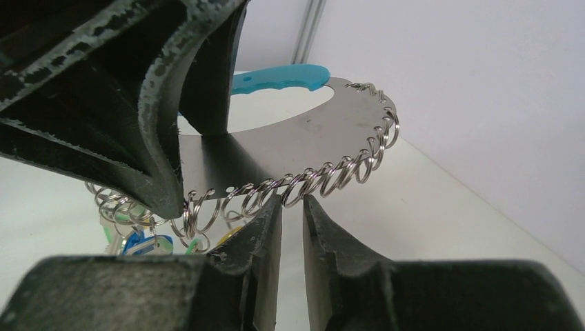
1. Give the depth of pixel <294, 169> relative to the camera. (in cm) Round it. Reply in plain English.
Pixel <294, 169> sits about 15 centimetres away.
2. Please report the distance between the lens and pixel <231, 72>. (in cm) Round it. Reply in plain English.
Around 14 centimetres.
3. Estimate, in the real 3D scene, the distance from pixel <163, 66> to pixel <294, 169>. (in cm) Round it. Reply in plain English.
Roughly 9 centimetres in a straight line.
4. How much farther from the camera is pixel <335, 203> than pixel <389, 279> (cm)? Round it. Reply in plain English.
38 centimetres more distance.
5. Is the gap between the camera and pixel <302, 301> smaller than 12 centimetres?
no
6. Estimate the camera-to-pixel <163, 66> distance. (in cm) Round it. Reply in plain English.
It's 7 centimetres away.
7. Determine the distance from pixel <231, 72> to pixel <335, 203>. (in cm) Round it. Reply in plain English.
Best guess: 30 centimetres.
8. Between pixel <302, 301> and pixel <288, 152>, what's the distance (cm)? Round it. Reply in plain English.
Best guess: 19 centimetres.
